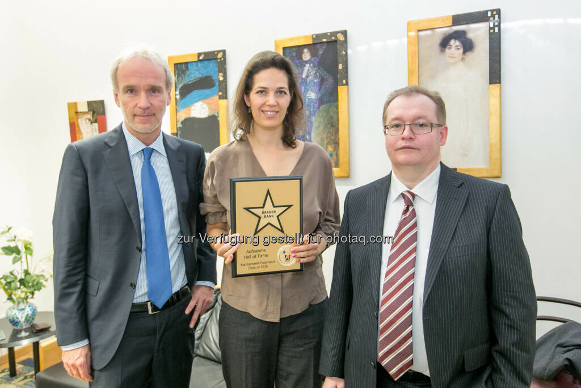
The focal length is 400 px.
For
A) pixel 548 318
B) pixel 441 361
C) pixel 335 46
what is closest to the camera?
pixel 441 361

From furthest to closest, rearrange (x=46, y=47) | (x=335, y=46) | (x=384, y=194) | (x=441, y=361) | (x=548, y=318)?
1. (x=46, y=47)
2. (x=335, y=46)
3. (x=548, y=318)
4. (x=384, y=194)
5. (x=441, y=361)

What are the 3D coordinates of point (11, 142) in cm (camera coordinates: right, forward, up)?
(-296, 429, 54)

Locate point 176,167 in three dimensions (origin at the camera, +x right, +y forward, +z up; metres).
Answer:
(-0.52, 1.83, 0.12)

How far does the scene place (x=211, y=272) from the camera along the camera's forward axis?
6.59ft

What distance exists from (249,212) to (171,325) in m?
0.61

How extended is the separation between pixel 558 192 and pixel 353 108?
1407mm

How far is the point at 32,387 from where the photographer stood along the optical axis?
139 inches

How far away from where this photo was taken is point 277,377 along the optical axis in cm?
174

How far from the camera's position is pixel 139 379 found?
1659mm

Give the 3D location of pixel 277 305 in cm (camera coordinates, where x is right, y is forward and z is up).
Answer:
(-5, 166, -46)

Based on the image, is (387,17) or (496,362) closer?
(496,362)

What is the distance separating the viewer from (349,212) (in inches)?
63.6

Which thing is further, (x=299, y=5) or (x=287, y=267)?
(x=299, y=5)

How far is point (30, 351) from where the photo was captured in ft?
14.2

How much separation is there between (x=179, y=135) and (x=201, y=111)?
1.04 feet

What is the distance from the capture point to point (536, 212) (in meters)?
2.51

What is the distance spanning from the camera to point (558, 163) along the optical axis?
2.44 meters

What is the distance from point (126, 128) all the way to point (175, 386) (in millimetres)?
1149

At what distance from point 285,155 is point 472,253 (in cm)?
89

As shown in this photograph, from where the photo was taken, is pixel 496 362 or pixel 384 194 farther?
pixel 384 194

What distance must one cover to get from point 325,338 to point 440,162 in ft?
2.63

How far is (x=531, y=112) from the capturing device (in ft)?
8.07
